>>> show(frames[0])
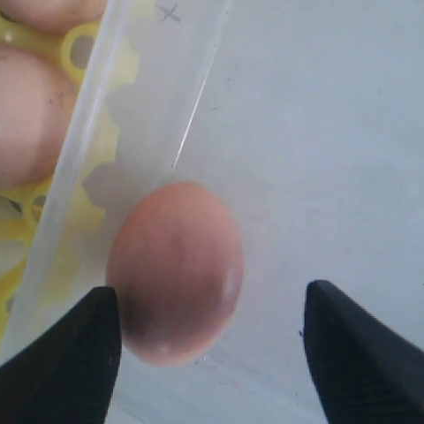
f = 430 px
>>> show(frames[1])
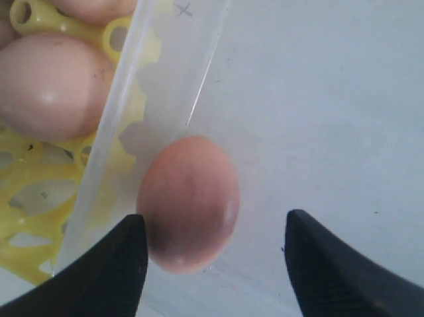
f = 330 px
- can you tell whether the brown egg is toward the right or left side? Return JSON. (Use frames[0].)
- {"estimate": "left"}
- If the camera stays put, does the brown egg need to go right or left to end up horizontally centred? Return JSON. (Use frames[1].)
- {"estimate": "right"}
